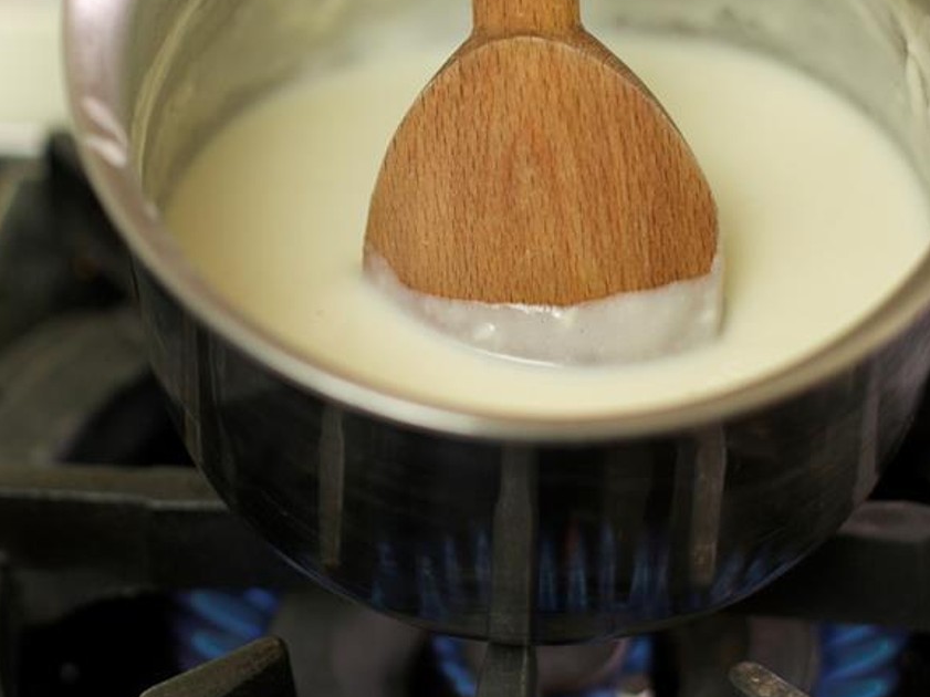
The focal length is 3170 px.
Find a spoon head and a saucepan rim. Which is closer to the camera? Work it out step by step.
Spoon head: pixel (539, 180), depth ≈ 58.3 cm
Saucepan rim: pixel (568, 430), depth ≈ 49.7 cm
Depths: 49.7 < 58.3
Answer: saucepan rim
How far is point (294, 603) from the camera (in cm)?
64.7
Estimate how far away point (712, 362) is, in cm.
61.0
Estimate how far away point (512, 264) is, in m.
0.590
